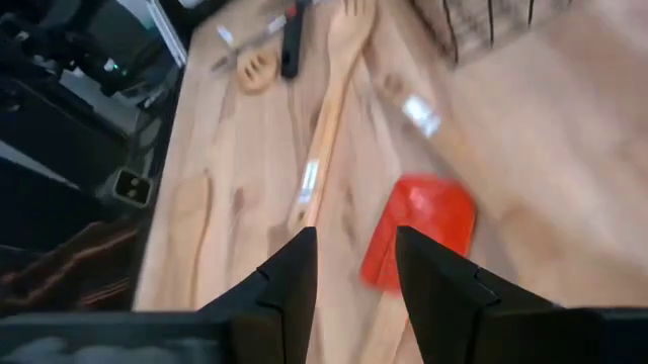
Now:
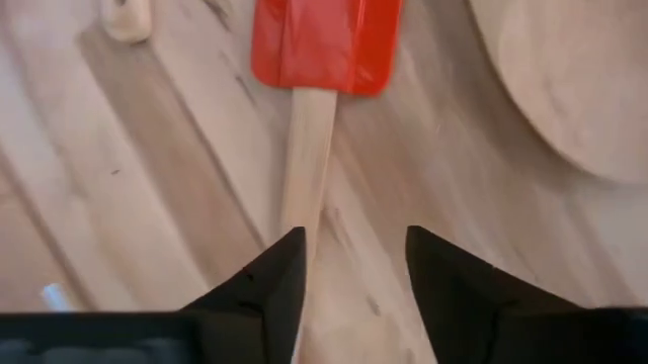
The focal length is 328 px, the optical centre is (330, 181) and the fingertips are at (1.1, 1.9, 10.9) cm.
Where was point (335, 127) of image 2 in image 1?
[405, 327]
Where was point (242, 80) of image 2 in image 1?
[352, 280]
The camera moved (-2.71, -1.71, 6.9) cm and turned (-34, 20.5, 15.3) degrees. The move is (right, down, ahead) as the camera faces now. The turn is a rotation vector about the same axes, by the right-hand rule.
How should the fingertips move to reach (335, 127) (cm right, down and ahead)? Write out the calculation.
In image 1: (405, 327)
Lens distortion: small
Without the rotation = (405, 327) rotated by (34, -20.5, -15.3) degrees = (290, 115)
Disparity in x = 290 - 335 = -45 px
Pixels from centre = 290 - 330 = -40 px
Depth = (focal length * move right - pixels from centre * move ahead) / disparity = (328 * (-2.71) - (-40) * 6.9) / (-45) = (-888.88 - (-276)) / (-45) = -612.88 / (-45) = 13.6 cm
Right of the camera = (x - centre x) * depth / focal length = (335 - 330) * 13.6 / 328 = 0.2 cm
Down from the camera = (y - centre y) * depth / focal length = (127 - 181) * 13.6 / 328 = -2.2 cm
Offset = (right, down, depth) - fingertips = (0.2, -2.2, 13.6) - (1.1, 1.9, 10.9) = (-0.9, -4.1, 2.7) cm
Is that point where the fingertips would close? no
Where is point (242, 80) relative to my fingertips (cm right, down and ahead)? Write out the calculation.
In image 1: (352, 280)
Lens distortion: small, but the point shifts too little to triangulate reliably
Estimated depth ~ 15.2 cm
Right of the camera = (x - centre x) * depth / focal length = (242 - 330) * 15.2 / 328 = -4.1 cm
Down from the camera = (y - centre y) * depth / focal length = (80 - 181) * 15.2 / 328 = -4.7 cm
Offset = (right, down, depth) - fingertips = (-4.1, -4.7, 15.2) - (1.1, 1.9, 10.9) = (-5.2, -6.6, 4.3) cm
Is that point where the fingertips would close? no
